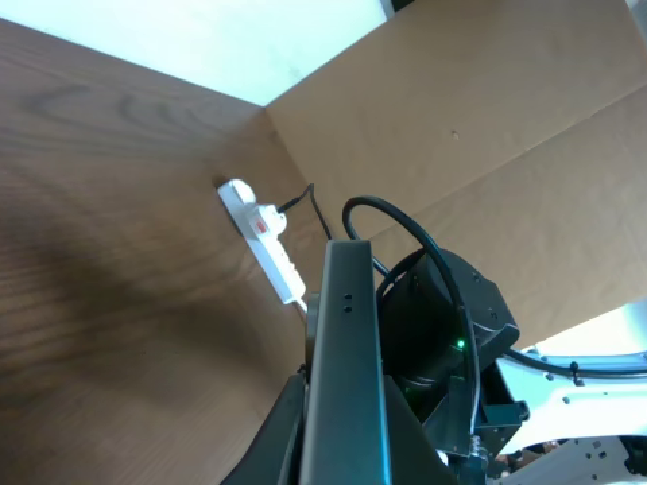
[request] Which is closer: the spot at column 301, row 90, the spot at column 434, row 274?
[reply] the spot at column 434, row 274
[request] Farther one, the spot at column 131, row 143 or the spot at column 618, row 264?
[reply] the spot at column 618, row 264
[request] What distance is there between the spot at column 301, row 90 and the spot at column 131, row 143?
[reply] 59.9cm
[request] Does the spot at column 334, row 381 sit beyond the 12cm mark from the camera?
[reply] nope
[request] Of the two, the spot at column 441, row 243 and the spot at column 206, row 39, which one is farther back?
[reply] the spot at column 441, row 243
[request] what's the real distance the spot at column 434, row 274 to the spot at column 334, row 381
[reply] 16.7cm
